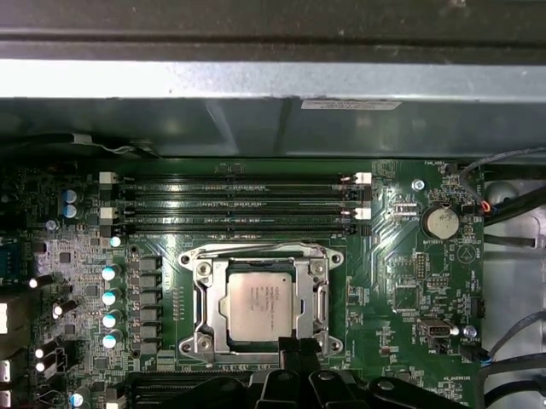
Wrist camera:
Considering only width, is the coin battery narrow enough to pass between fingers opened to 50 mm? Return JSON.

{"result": true}

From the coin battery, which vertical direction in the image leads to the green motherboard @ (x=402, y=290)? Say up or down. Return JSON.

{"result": "down"}

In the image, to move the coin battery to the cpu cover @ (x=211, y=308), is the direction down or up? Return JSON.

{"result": "down"}

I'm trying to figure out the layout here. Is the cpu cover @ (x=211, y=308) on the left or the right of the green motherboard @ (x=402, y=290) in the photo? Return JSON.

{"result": "left"}

